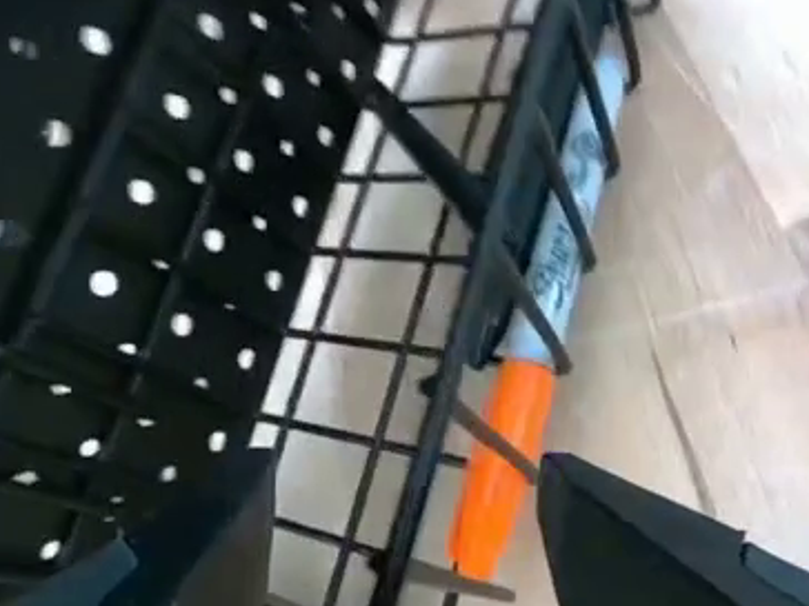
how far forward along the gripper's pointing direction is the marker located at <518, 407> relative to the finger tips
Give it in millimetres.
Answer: About 50 mm
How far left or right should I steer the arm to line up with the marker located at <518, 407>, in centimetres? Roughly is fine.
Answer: Right: 3 cm
